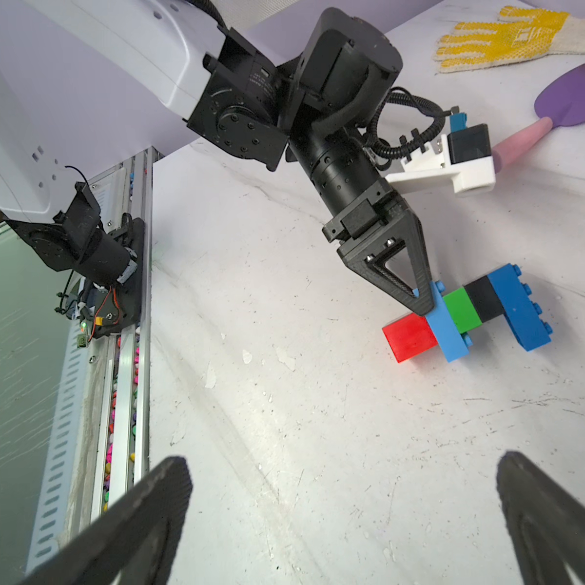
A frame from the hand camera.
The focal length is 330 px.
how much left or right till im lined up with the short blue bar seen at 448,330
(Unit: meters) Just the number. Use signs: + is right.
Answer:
+0.089
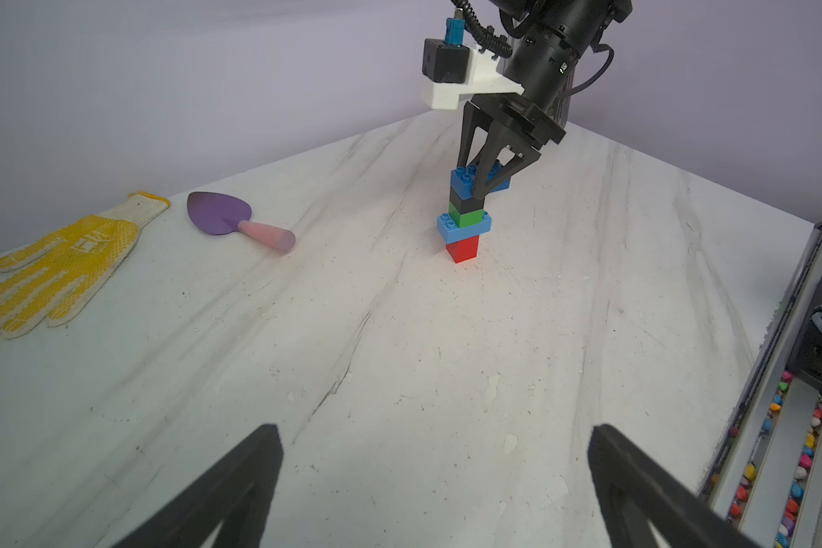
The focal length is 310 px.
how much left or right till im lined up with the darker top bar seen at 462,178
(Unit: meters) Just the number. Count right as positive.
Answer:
+0.024
